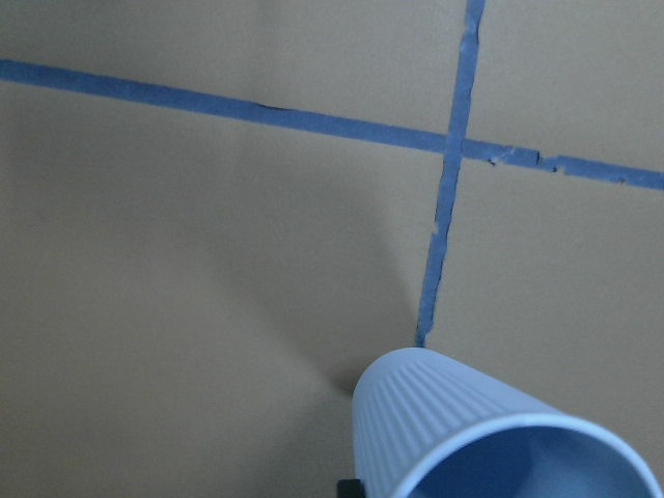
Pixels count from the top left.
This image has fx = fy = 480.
The surface at (551,172) and the surface at (440,17) sit about 100mm from each other.
The real-world distance between the surface at (177,389) and the surface at (452,356) is approximately 147mm.
Looking through the camera, the surface at (177,389) is about 249mm away.
distance from the surface at (514,22) to the surface at (81,340) is roughly 275mm
